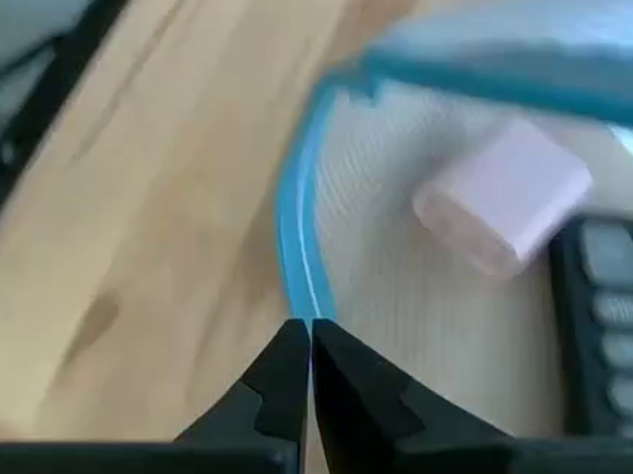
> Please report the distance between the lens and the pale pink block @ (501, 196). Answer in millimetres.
About 175 millimetres.
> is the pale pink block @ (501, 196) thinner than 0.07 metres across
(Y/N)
Y.
